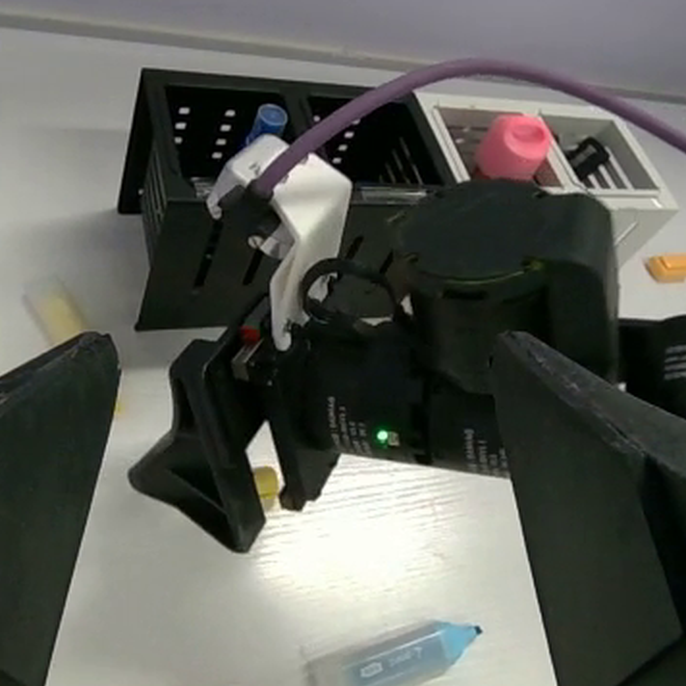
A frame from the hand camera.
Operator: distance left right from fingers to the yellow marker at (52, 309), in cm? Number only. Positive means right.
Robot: -16.5
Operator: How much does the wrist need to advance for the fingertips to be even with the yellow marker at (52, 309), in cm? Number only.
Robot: 19.0
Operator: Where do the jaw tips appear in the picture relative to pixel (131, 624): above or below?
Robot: Above
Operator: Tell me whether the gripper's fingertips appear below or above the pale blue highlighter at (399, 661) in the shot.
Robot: Above
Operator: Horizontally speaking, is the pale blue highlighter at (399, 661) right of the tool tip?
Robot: Yes
